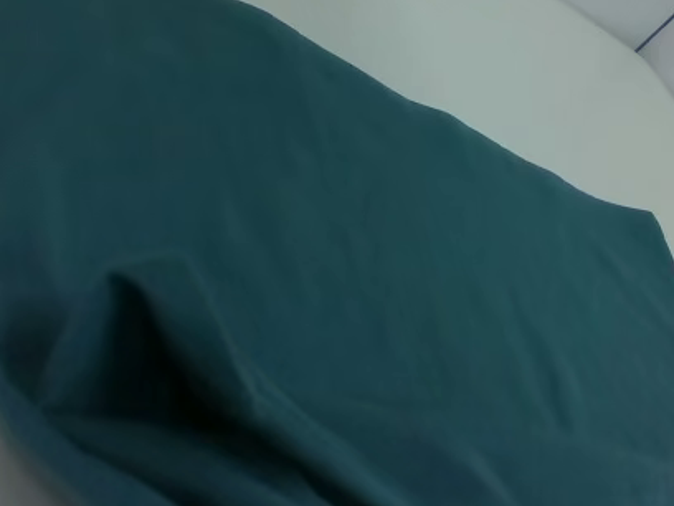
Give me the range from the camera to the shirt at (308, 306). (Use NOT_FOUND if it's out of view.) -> About 379mm
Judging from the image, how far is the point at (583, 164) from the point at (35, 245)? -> About 517mm
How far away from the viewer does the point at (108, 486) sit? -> About 257mm
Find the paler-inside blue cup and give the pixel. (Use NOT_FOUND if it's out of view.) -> NOT_FOUND
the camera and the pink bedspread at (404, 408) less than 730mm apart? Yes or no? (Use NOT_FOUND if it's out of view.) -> NOT_FOUND
